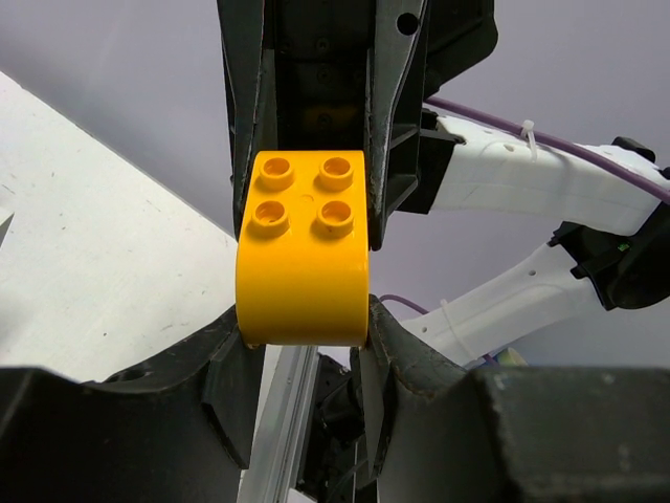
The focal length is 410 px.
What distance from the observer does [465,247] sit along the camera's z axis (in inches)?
28.01

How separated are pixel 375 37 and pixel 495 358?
0.68 m

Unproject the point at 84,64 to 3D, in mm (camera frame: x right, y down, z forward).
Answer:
(-367, -289, 615)

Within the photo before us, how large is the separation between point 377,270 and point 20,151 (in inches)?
21.80

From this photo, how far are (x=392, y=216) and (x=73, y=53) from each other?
1.805 feet

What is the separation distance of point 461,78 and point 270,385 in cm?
48.2

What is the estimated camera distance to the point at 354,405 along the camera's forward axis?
0.47 meters

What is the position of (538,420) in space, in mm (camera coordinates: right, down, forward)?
(16, 12, 31)

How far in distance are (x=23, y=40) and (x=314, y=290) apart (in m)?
0.75

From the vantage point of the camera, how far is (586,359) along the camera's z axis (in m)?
0.83

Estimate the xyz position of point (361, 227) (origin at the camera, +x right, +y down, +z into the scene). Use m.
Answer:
(0.009, -0.007, 0.104)

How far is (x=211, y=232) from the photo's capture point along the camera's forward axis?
638 millimetres

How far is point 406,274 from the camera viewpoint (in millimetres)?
747

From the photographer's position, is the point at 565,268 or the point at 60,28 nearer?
the point at 565,268

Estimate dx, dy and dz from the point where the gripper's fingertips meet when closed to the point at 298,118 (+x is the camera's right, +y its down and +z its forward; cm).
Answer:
(-0.7, -7.5, 2.7)

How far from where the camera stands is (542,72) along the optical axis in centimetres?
55.4

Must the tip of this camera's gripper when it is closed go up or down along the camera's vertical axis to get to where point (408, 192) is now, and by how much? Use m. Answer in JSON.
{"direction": "up", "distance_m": 0.044}

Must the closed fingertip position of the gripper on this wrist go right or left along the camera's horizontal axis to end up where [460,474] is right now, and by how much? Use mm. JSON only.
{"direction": "right", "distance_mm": 19}

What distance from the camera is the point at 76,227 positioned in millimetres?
473

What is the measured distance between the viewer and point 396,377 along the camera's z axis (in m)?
0.07

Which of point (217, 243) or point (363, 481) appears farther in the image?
point (217, 243)

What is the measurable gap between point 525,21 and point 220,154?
18.57 inches

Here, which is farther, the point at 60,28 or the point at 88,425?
the point at 60,28

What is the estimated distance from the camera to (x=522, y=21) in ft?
1.73

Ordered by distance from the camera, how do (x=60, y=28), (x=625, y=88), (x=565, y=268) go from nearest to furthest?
(x=565, y=268)
(x=625, y=88)
(x=60, y=28)

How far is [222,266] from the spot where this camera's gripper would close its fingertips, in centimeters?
47.1

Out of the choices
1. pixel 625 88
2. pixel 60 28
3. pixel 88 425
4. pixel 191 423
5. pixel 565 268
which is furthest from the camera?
pixel 60 28
